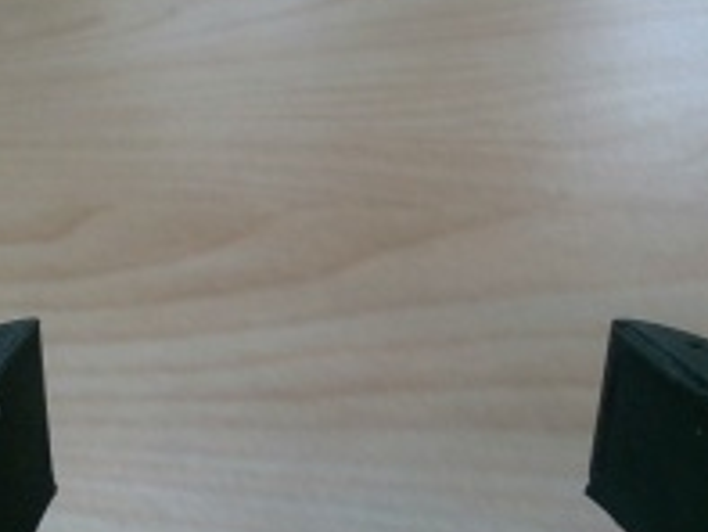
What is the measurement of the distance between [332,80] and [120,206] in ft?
0.228

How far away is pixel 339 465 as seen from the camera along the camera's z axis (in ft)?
0.478

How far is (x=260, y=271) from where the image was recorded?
18.3 centimetres

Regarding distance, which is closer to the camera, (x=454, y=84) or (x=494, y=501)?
(x=494, y=501)

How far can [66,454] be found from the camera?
0.521 ft

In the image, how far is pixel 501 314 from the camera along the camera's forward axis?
0.161 m

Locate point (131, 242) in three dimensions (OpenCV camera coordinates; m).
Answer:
(-0.058, -0.006, 0.198)

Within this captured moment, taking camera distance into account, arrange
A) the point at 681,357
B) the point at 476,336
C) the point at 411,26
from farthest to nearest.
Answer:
the point at 411,26, the point at 476,336, the point at 681,357

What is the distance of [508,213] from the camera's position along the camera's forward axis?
0.587ft

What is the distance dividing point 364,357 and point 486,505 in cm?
3.9

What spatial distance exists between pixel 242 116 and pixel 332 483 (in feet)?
0.389

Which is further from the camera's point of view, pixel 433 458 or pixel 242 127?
pixel 242 127

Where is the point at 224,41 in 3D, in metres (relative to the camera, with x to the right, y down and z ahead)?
(-0.042, -0.072, 0.253)

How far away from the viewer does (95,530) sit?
0.146 metres

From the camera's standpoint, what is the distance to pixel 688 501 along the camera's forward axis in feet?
0.274

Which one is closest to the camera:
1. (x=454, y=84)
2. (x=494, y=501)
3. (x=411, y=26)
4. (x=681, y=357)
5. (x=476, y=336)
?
(x=681, y=357)

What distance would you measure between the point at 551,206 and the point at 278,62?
0.332 feet

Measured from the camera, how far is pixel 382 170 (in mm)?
197

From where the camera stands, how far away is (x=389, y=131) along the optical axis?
20.6 cm

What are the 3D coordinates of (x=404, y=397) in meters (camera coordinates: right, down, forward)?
(0.009, 0.026, 0.153)

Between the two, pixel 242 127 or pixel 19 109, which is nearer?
pixel 242 127

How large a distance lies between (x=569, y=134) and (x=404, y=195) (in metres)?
0.040

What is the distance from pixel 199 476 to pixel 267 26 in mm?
156
